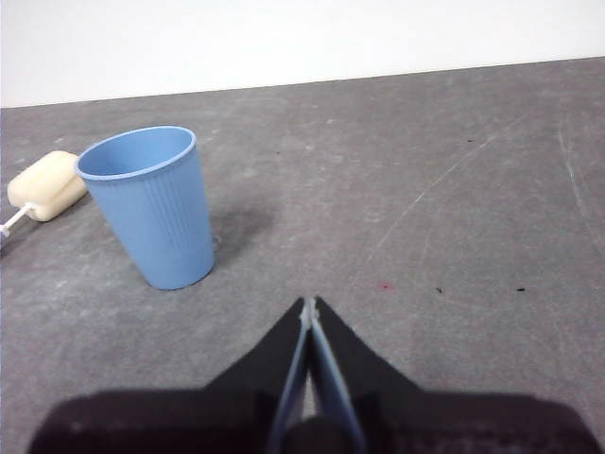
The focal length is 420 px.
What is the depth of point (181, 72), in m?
0.742
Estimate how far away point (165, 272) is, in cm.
30.8
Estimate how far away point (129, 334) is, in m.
0.296
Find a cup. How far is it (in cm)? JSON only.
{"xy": [142, 174], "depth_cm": 24.9}
